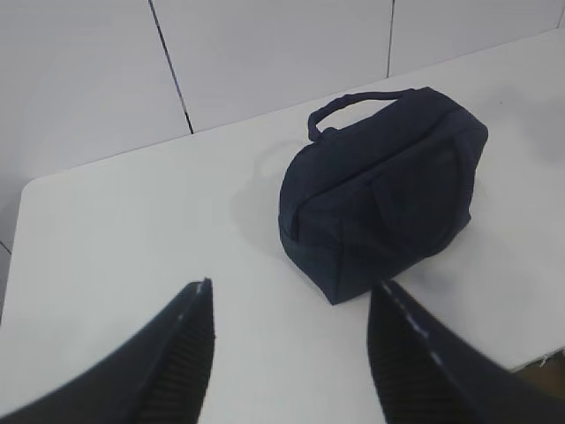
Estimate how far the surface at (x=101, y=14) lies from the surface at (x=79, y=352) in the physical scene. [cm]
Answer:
42.7 centimeters
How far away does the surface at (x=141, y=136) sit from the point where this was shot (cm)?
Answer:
72.5 centimeters
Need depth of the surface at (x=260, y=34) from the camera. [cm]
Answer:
67.0 centimeters
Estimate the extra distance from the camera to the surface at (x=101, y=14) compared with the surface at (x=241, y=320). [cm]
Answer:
9.1 centimeters
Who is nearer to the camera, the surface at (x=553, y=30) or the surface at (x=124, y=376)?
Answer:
The surface at (x=124, y=376)
